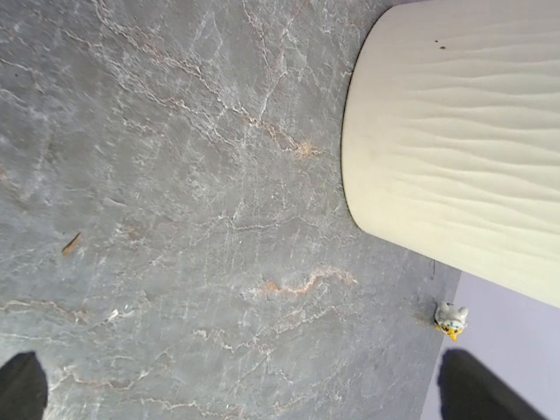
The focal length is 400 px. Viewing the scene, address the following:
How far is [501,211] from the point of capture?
10.93 inches

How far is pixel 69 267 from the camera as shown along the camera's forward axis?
17.2 cm

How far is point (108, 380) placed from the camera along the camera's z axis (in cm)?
20.6

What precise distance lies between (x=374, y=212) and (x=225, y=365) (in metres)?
0.17

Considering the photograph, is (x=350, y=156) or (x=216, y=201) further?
(x=350, y=156)

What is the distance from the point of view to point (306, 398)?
400 millimetres

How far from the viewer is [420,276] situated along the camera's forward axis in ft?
2.08

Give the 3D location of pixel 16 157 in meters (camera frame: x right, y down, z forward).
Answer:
(-0.102, -0.019, 0.142)

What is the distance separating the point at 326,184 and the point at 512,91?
14.4 centimetres

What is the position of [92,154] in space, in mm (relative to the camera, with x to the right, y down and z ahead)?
(-83, -23, 167)

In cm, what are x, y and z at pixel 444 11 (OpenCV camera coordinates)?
(12.3, -14.2, 30.2)

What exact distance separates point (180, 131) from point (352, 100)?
17.6cm

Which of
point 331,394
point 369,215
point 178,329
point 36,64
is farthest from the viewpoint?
point 331,394

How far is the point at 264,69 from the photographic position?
24.7cm

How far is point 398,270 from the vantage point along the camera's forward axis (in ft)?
1.79

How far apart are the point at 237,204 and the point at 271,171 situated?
37 mm

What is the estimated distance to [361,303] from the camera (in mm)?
463

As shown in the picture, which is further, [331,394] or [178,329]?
[331,394]

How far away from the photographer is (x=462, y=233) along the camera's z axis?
306mm

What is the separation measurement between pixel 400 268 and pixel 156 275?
0.40 meters

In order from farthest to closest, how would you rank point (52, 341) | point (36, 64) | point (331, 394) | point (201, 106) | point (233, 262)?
point (331, 394), point (233, 262), point (201, 106), point (52, 341), point (36, 64)

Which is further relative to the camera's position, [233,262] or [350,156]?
[350,156]

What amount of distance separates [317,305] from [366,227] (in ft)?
0.26
